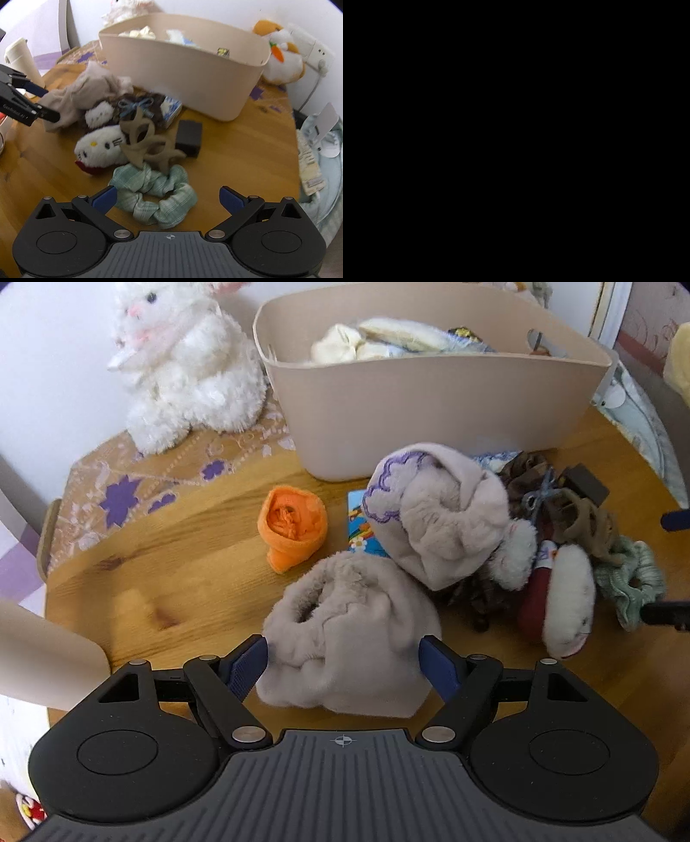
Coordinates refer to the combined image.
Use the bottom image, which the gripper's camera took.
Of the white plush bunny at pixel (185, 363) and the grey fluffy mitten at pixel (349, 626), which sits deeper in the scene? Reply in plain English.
Comparing the white plush bunny at pixel (185, 363) with the grey fluffy mitten at pixel (349, 626), the object at greater depth is the white plush bunny.

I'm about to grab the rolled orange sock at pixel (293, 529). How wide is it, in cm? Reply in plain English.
Width-wise, the rolled orange sock at pixel (293, 529) comes in at 4.7 cm.

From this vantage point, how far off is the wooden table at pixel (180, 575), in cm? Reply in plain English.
The distance between the lens and the wooden table at pixel (180, 575) is 23.5 cm.

